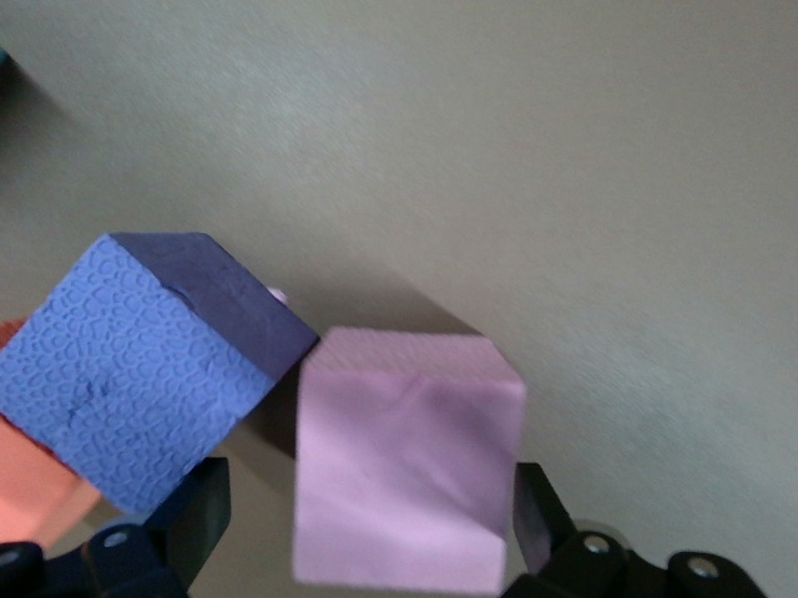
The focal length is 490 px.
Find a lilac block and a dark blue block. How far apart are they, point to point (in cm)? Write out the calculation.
Lilac block: at (407, 466), depth ≈ 13.1 cm
Dark blue block: at (139, 368), depth ≈ 12.8 cm
Difference across the image ≈ 7.7 cm
Depth difference = 13.1 - 12.8 = 0.3 cm
Total distance = √(difference across the image² + depth difference²) = √(7.7² + 0.3²) = 7.7 cm
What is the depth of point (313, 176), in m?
0.18
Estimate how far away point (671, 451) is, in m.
0.20
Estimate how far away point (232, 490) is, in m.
0.20
